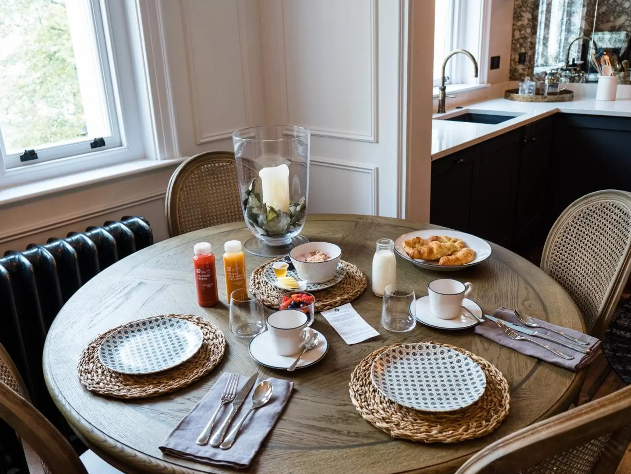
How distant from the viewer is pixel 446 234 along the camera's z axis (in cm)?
161

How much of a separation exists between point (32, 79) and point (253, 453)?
170 centimetres

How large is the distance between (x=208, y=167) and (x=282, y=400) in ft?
4.12

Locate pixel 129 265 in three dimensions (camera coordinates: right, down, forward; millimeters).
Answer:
(-522, 80, 1551)

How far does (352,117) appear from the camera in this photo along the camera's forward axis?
2.36 m

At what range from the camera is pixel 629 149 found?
3.19m

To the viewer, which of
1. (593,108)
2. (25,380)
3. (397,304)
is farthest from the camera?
(593,108)

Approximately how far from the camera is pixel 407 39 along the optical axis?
6.88ft

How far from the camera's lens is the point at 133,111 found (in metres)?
2.26

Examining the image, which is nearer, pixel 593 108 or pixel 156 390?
pixel 156 390

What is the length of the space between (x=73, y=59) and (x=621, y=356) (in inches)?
99.4

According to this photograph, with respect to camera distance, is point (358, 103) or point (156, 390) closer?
point (156, 390)

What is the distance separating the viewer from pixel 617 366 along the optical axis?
7.45 feet

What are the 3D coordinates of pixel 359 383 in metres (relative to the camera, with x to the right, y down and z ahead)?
(0.08, 0.27, 1.00)

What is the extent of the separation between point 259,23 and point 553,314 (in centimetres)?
191

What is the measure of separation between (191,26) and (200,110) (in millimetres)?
336

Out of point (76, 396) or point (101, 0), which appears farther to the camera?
point (101, 0)

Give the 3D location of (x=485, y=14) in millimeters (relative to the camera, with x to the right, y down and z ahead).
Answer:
(1116, -1459, 3649)

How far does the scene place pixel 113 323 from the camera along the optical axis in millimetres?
1244

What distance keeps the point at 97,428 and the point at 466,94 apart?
332 cm

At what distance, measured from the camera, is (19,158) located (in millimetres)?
1978

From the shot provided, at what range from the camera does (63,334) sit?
1.21m

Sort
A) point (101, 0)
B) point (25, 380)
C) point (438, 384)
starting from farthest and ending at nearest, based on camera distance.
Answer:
point (101, 0) > point (25, 380) > point (438, 384)
